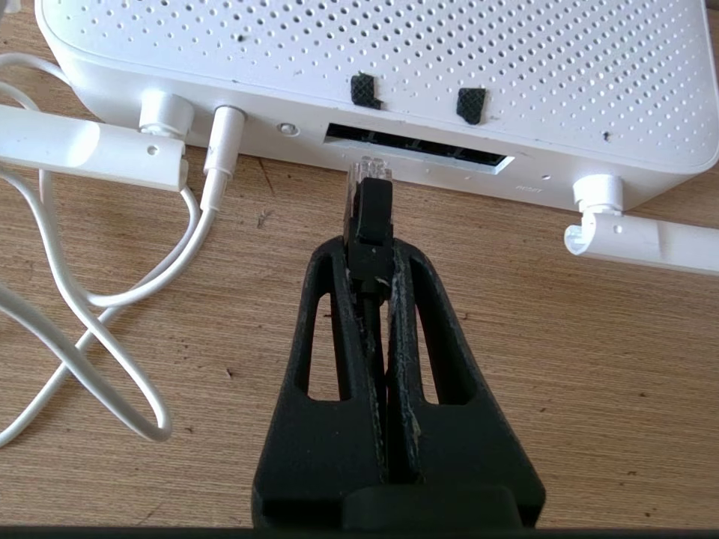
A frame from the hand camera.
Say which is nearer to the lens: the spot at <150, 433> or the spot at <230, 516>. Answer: The spot at <150, 433>.
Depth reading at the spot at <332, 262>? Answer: Approximately 0.118 meters.
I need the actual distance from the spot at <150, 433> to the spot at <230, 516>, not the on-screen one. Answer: Approximately 0.049 meters.
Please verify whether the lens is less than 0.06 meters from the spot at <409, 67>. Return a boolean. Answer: False
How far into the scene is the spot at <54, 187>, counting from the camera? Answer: Approximately 0.145 meters.
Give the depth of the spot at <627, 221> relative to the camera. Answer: Approximately 0.154 meters.
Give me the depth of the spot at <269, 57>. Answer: Approximately 0.131 meters.
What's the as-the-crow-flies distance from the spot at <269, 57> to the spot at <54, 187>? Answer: Approximately 0.079 meters.
